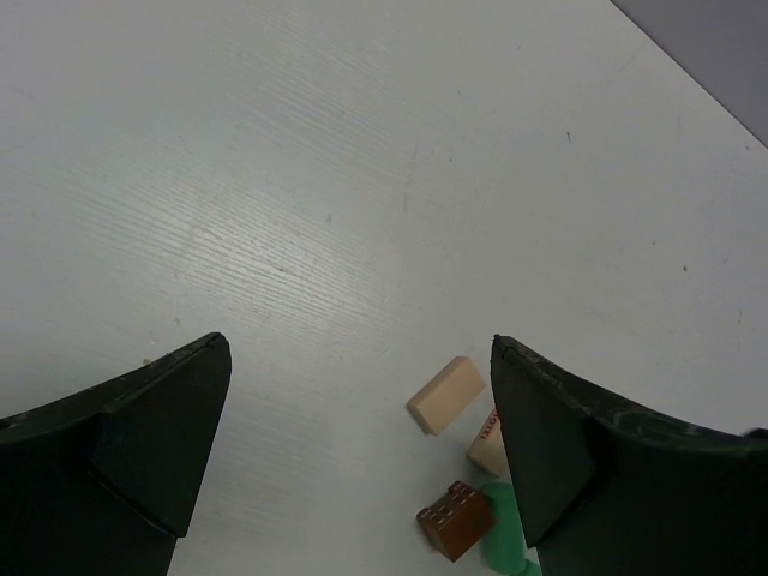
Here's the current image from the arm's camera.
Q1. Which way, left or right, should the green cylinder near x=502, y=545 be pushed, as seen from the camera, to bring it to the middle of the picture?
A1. left

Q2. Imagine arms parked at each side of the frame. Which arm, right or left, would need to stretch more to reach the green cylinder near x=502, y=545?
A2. left

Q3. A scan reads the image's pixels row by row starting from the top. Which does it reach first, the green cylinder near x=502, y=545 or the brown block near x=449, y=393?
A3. the brown block

